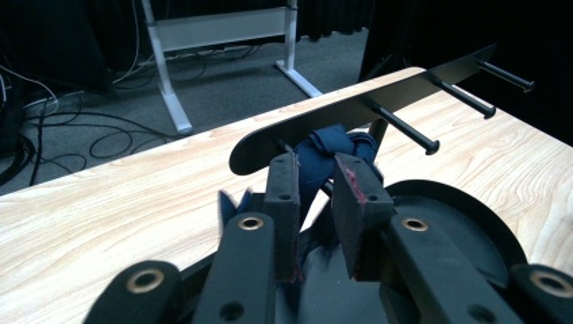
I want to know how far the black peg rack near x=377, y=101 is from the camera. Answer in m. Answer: About 0.166 m.
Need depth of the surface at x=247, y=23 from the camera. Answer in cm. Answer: Roughly 159.1 cm from the viewpoint.
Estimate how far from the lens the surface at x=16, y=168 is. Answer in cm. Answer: 119.3 cm or so.
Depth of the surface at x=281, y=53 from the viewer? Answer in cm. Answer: I'd say 205.3 cm.
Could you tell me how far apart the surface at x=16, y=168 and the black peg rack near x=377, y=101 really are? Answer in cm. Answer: Looks like 154.8 cm.
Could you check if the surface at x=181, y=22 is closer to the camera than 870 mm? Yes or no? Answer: no
